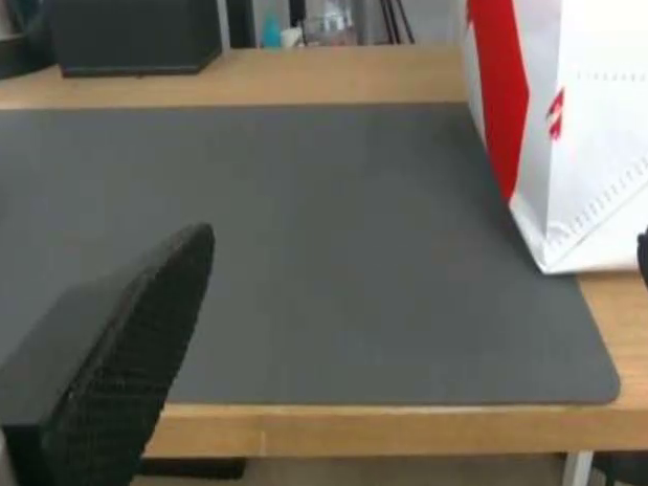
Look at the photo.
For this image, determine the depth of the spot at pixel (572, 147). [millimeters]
269 mm
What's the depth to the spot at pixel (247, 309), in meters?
0.298 m
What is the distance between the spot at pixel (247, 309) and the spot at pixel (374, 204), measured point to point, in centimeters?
13.3 cm
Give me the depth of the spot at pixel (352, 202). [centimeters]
39.6 cm
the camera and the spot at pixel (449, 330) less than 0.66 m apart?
yes
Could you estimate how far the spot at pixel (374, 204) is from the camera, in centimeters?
39.0 cm
